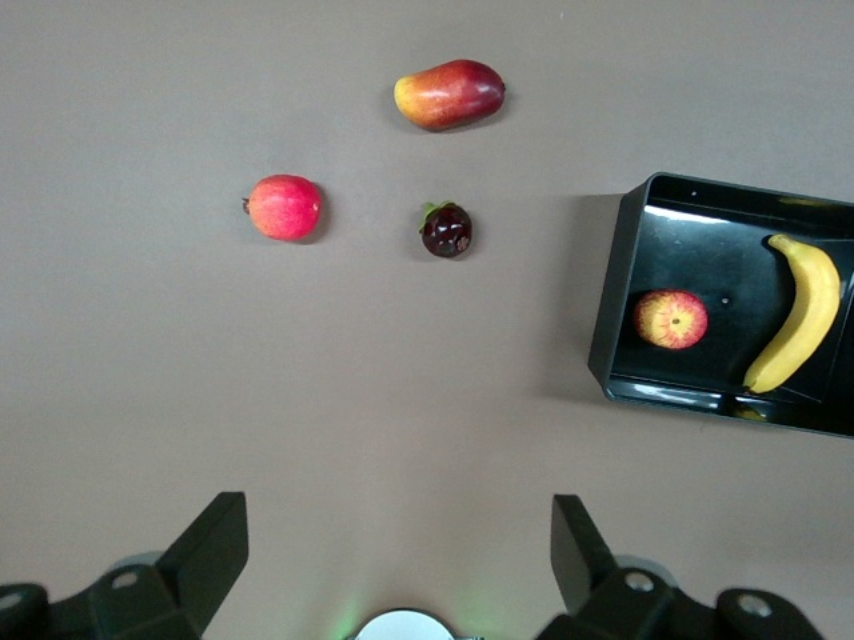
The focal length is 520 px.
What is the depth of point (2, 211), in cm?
63.8
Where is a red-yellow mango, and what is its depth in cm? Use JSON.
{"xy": [450, 95], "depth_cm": 55.5}
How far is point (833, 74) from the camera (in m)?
0.592
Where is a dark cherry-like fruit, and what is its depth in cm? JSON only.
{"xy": [446, 231], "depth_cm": 57.8}
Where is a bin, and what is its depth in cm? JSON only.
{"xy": [606, 315], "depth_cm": 59.2}
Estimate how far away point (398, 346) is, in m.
0.653
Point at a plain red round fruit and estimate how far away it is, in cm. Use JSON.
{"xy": [284, 207], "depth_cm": 56.3}
